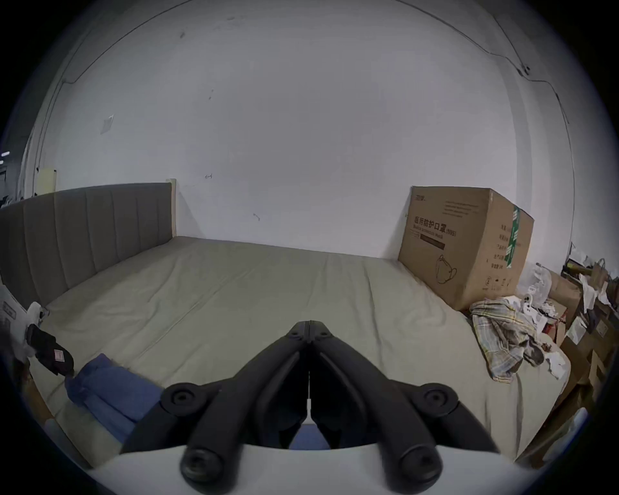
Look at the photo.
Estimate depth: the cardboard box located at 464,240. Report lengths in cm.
56.6 centimetres

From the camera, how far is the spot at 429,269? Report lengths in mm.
784 millimetres

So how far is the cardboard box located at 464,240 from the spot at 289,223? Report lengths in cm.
89.3 centimetres

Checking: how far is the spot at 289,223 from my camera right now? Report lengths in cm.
105.2 centimetres

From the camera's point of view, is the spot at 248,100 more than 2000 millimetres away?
no

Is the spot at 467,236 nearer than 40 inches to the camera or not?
yes

